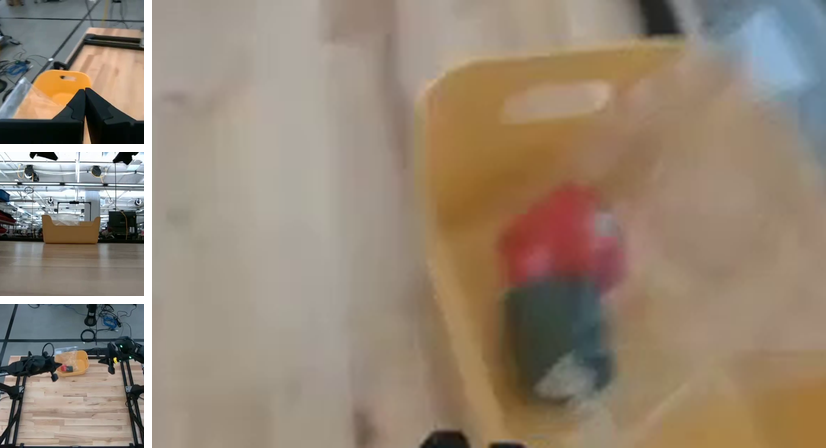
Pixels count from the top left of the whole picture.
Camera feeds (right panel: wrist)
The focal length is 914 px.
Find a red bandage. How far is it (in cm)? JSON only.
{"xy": [561, 234], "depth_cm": 46.6}
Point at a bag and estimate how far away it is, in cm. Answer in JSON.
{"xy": [773, 164], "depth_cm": 42.2}
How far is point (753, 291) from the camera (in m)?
0.405
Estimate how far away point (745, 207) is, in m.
0.421
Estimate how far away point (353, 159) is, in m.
0.569
